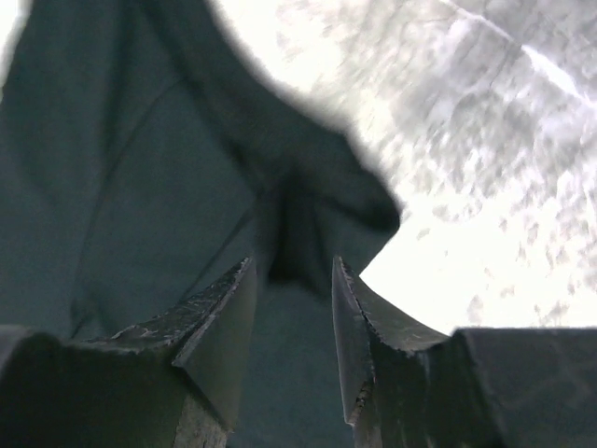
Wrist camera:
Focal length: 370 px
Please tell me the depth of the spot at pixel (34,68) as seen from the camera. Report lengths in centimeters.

about 24.0 cm

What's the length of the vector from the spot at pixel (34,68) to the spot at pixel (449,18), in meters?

about 0.257 m

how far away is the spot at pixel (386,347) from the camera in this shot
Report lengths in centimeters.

about 6.1 cm

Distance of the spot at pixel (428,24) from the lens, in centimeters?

about 17.4 cm

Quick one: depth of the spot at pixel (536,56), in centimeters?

about 16.8 cm

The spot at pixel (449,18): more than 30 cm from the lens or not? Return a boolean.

false

